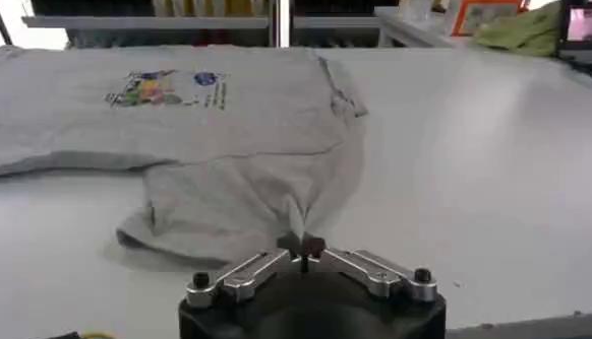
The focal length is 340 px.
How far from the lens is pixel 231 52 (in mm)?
613

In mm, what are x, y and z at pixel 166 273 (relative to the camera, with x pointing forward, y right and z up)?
(203, -79, -63)

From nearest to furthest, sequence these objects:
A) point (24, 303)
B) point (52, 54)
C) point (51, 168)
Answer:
point (24, 303) → point (51, 168) → point (52, 54)

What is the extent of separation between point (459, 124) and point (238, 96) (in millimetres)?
273

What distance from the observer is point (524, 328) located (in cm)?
18.7

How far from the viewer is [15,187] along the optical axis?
26.8 cm

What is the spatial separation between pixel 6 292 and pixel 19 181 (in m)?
0.124

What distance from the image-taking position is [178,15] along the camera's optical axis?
126.7 cm

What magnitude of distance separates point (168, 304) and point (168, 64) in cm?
45.7

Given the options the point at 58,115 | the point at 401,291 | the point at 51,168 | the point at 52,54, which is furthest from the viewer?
the point at 52,54

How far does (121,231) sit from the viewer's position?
0.225 metres

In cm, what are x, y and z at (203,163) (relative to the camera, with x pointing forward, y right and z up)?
(29.5, -8.1, 0.5)

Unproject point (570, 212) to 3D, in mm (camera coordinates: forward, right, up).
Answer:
(264, 216, -34)

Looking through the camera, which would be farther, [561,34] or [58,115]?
[561,34]

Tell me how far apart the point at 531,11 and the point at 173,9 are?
3.739ft

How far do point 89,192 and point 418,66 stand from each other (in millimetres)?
533

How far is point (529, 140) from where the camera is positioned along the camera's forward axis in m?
0.367

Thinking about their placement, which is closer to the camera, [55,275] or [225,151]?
[55,275]

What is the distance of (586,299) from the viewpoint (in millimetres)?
197

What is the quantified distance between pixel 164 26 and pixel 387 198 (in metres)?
1.272

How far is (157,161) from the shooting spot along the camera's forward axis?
29.9cm

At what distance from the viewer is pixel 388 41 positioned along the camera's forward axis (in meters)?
1.211

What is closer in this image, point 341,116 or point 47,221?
point 47,221
